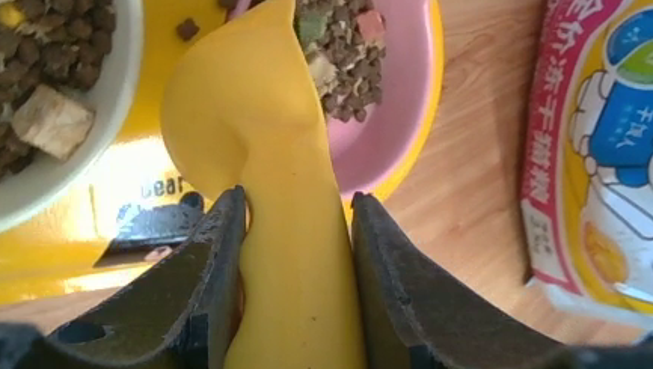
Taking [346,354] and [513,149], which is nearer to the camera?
[346,354]

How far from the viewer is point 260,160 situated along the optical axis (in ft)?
0.48

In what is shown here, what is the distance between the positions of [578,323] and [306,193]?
53.8cm

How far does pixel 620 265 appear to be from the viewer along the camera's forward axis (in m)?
0.41

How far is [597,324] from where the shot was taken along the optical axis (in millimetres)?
633

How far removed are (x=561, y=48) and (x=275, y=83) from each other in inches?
12.63

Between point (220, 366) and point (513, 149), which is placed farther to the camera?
point (513, 149)

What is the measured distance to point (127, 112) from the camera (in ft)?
0.72

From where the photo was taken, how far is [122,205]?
24.4cm

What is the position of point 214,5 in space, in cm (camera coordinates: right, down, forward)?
(-4.4, -7.1, 25.0)

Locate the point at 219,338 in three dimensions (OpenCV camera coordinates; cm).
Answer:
(-1.4, 1.9, 8.4)

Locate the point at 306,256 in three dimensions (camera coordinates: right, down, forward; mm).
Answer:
(-4, 13, 123)

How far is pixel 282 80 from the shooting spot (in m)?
0.17

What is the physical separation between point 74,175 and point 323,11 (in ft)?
0.47

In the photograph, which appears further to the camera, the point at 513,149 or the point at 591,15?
the point at 513,149

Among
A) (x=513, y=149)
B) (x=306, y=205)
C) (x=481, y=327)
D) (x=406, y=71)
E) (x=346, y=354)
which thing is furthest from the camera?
(x=513, y=149)

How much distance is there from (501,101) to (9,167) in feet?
1.13

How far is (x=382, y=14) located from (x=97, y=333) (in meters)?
0.29

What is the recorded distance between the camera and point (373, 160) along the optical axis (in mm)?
333

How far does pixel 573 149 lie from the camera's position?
16.25 inches

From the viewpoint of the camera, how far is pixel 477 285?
0.49 meters

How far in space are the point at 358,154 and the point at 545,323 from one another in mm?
314

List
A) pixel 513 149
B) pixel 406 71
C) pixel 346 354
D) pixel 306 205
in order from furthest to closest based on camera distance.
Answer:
pixel 513 149 > pixel 406 71 > pixel 306 205 > pixel 346 354
